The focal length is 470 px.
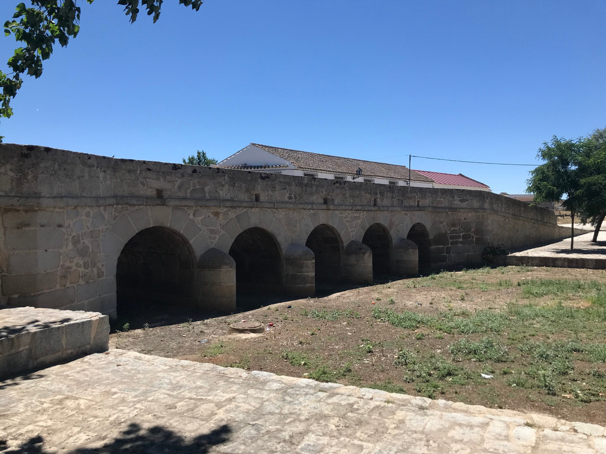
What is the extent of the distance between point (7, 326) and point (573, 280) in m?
12.2

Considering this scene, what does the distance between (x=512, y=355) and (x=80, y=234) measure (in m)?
6.08

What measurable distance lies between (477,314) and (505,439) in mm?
5400

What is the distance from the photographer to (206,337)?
23.1ft

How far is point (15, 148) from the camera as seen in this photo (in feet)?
19.3

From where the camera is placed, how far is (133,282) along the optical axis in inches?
392

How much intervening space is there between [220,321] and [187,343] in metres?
1.39

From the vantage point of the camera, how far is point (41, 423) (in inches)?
128

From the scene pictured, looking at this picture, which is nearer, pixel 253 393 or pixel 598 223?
pixel 253 393

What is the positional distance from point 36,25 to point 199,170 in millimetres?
4698

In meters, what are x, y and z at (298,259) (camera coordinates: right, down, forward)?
(-0.10, 0.74, 10.55)

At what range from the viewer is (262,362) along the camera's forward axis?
18.6 feet

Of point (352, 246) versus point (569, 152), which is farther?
point (569, 152)

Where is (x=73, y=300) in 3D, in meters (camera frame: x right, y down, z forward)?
(-3.25, 1.04, 6.60)

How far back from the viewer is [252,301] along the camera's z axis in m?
9.99

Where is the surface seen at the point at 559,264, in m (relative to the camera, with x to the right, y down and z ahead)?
(7.98, 1.18, 14.47)

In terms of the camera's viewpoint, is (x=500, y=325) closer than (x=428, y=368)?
No

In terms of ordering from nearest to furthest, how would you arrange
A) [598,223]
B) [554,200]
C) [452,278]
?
[452,278] < [554,200] < [598,223]

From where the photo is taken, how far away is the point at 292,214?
10.9 meters

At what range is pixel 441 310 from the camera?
8.73m

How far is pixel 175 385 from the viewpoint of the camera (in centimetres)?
406

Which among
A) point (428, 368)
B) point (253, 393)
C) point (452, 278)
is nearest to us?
point (253, 393)

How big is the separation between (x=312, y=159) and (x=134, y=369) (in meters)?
24.2
